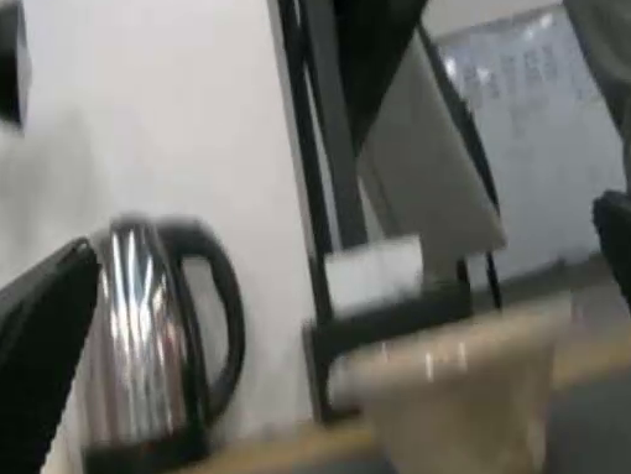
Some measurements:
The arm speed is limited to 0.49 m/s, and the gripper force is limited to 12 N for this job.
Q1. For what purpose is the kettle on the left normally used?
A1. Boiling water.

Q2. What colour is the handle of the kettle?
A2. The handle of the kettle is black.

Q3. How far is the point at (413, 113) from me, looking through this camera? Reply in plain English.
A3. Its depth is about 73.5 inches.

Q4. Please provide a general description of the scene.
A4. The tilted and somewhat blurred view shows a shiny metal kettle on the left and a pale beige, bowl-like container at the lower right. Behind them are a white wall, dark upright supports and a grey panel-like object. Dark gripper parts are visible at the edges of the view.

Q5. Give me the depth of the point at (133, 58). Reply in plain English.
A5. The point at (133, 58) sits about 33.6 inches away.

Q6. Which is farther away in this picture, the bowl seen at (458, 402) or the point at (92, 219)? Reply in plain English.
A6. That would be the point at (92, 219).

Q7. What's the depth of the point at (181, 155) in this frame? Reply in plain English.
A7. Close to 33.3 inches.

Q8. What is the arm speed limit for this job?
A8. 0.49 m/s.

